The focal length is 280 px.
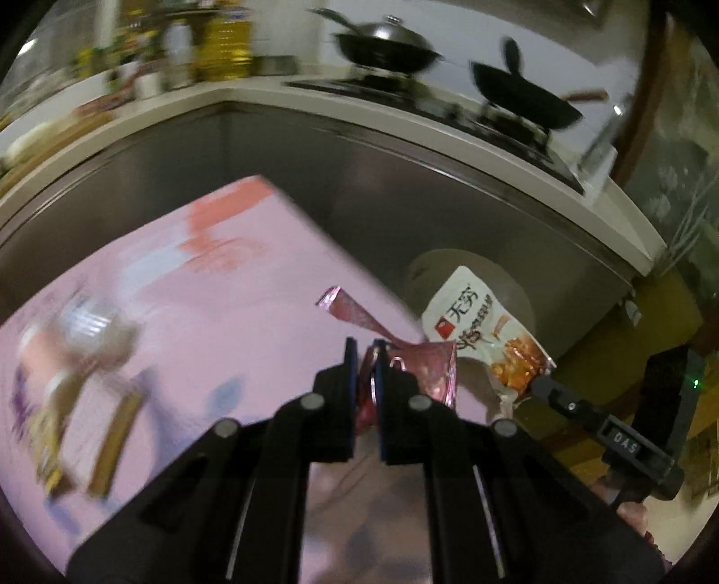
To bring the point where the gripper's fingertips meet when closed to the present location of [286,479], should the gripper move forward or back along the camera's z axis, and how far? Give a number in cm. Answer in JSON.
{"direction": "back", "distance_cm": 8.1}

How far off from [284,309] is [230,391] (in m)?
0.099

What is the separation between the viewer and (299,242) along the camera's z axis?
1.082 ft

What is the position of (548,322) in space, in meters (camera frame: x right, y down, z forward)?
(0.446, 0.093, 0.560)

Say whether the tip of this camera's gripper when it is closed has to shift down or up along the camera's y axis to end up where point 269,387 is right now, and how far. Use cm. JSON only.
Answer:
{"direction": "down", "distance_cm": 5.3}

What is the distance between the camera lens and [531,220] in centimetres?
45.2

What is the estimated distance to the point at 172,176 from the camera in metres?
0.563

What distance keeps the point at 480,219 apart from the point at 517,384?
39.7 cm

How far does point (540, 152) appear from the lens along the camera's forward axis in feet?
1.677

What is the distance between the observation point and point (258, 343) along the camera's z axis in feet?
0.788

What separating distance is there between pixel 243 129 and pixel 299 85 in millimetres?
196

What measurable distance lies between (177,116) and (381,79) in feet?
1.815

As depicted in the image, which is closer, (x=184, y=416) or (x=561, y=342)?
(x=184, y=416)

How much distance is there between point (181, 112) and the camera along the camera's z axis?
1.552 ft

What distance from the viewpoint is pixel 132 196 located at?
0.471 metres

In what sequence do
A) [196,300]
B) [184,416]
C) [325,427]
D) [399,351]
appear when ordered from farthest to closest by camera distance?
[196,300] → [184,416] → [399,351] → [325,427]

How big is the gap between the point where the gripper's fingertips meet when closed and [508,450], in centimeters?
8.4

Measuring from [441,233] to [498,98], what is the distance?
0.367 metres

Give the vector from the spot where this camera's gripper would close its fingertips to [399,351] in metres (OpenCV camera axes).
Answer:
(0.020, 0.002, 0.017)

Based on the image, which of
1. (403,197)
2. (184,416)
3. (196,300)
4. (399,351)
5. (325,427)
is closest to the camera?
(325,427)

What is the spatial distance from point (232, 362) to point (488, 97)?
74.0 centimetres

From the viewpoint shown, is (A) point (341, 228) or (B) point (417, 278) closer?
(B) point (417, 278)

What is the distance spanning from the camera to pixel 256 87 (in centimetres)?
54.0

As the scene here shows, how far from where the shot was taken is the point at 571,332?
54.1 centimetres

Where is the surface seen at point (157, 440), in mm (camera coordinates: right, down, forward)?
(-173, 131, 157)

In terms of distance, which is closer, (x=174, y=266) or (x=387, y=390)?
(x=387, y=390)

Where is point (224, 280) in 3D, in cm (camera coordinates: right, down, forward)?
(-15.3, -0.5, 27.8)
